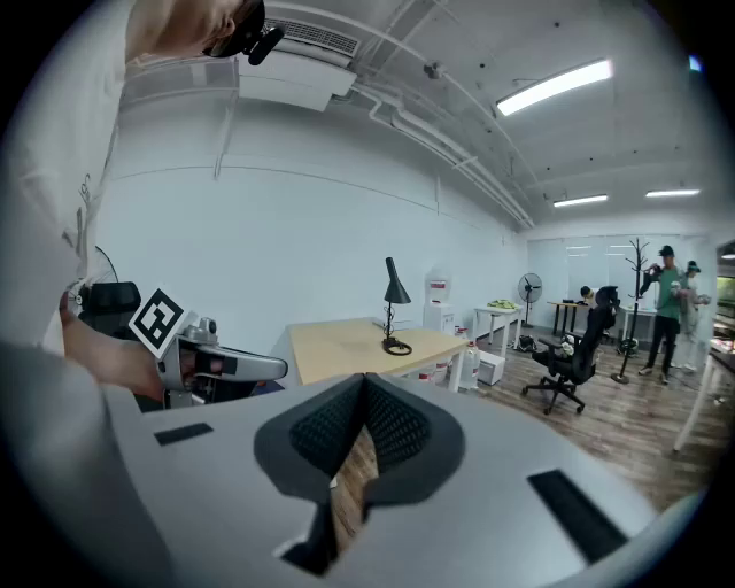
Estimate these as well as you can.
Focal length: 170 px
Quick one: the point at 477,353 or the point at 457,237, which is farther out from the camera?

the point at 457,237

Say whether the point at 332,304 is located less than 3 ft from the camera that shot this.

no

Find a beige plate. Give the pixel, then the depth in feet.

no beige plate in this image

